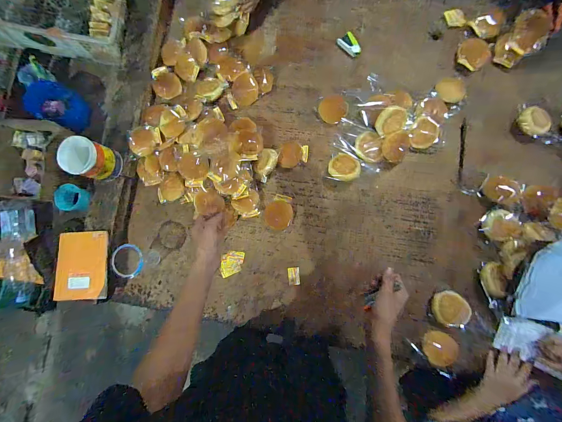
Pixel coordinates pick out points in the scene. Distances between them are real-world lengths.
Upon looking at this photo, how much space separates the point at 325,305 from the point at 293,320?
0.366 ft

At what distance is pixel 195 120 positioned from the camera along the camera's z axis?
2.759 feet

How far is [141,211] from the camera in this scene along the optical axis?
2.933 feet

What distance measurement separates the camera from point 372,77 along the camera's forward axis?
856mm

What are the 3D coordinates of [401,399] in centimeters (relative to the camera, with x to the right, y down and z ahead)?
(35.5, 55.4, 76.2)

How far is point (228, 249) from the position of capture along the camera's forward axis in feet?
2.795

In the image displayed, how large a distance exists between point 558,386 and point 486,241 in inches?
15.56

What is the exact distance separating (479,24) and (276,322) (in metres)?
1.151

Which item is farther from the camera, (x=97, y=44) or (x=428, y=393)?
(x=97, y=44)

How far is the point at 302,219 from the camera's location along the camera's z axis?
84.8cm

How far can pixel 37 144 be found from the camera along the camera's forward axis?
0.912 m

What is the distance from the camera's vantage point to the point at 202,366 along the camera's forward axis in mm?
780

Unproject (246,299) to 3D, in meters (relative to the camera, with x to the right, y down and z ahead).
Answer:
(-0.113, 0.288, 0.846)

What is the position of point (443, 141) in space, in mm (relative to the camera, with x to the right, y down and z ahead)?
(505, -216, 805)

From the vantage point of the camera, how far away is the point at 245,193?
797mm

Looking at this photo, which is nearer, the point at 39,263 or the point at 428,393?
the point at 428,393

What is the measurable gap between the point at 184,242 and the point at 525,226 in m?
1.040

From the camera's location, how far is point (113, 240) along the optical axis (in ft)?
2.862

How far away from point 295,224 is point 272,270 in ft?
0.554

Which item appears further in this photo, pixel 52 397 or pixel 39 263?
pixel 39 263

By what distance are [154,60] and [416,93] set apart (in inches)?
35.23
